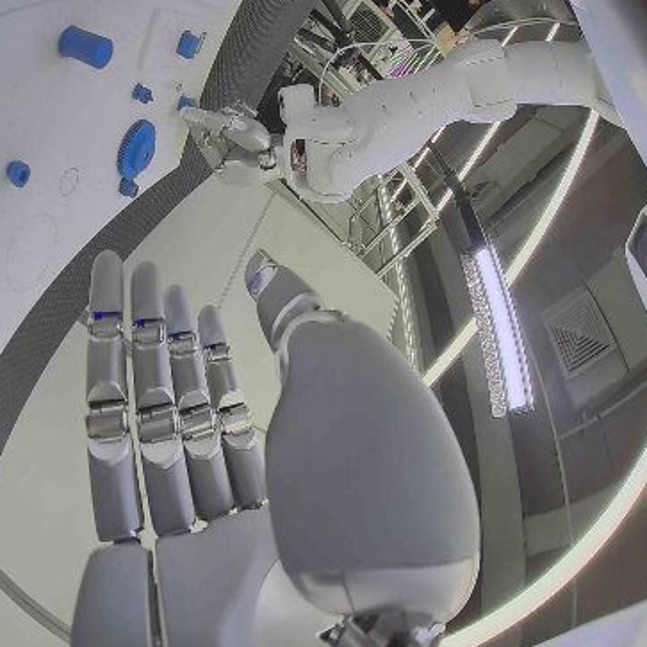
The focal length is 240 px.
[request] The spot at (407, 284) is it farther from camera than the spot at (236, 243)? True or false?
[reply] True.
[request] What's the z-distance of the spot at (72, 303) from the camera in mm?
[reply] 210
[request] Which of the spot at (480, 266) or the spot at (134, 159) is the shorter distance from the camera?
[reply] spot at (134, 159)
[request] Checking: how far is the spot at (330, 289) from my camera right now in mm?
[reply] 1339
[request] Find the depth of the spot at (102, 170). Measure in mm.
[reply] 166
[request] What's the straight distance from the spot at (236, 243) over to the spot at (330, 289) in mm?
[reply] 582
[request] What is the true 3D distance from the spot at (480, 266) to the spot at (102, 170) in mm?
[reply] 781
